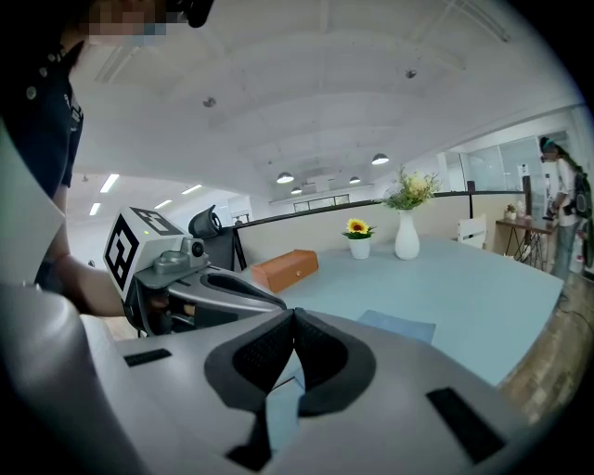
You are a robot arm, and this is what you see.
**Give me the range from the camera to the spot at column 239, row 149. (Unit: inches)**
Around 138.2 in.

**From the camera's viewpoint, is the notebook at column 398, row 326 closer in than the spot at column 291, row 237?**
yes

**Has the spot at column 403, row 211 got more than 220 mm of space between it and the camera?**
yes

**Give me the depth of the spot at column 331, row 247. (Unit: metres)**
Estimated at 0.808 m.

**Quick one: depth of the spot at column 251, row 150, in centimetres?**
I'd estimate 361.0 cm.

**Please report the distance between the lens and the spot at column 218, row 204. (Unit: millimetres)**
The camera is 4602 mm from the spot at column 218, row 204.

